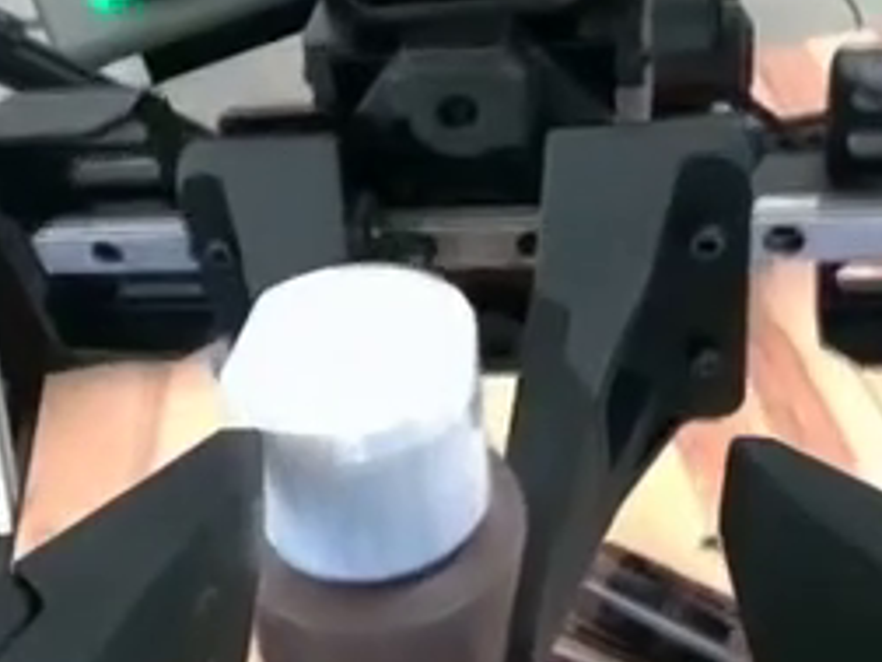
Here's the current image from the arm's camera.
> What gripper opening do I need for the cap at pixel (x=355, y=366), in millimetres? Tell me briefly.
Measured across, the cap at pixel (x=355, y=366) comes to 21 millimeters.
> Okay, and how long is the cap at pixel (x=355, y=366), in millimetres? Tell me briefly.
The length of the cap at pixel (x=355, y=366) is about 32 millimeters.
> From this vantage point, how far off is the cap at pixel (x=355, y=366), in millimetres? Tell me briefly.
The estimated depth of the cap at pixel (x=355, y=366) from the camera is 110 millimeters.
